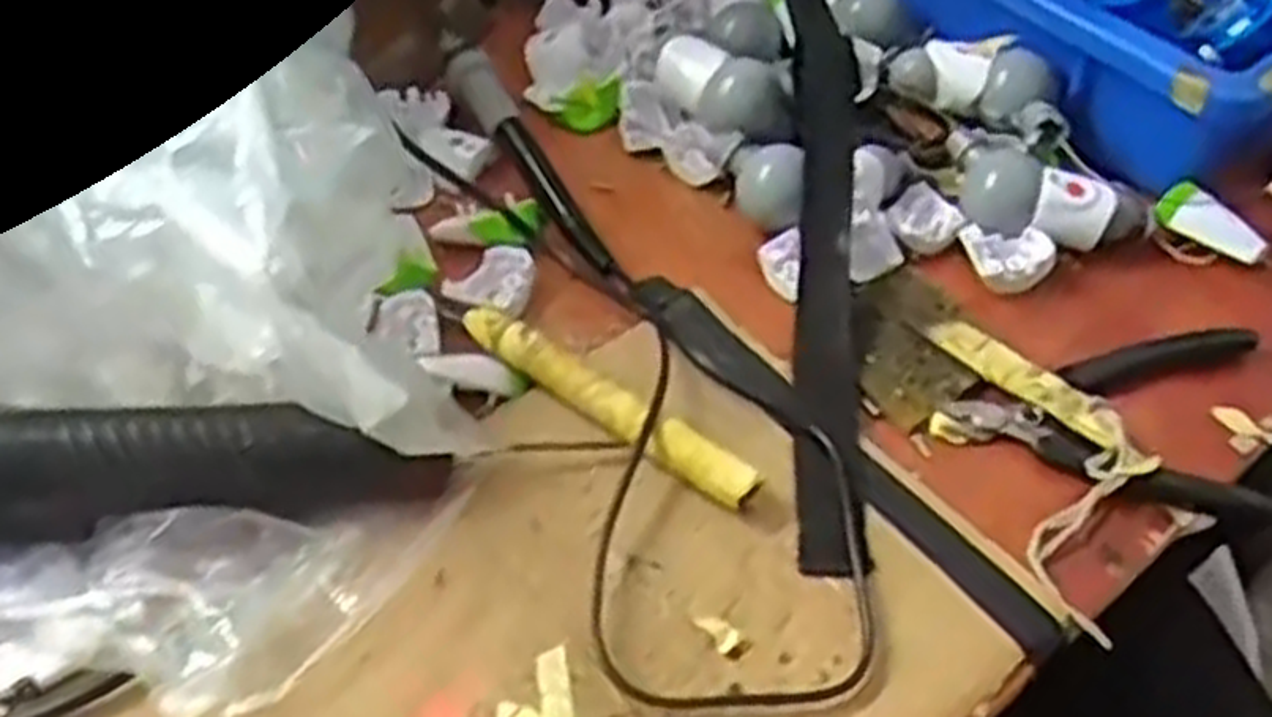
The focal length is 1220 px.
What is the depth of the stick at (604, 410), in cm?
44.8
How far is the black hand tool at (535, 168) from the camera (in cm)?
53.8
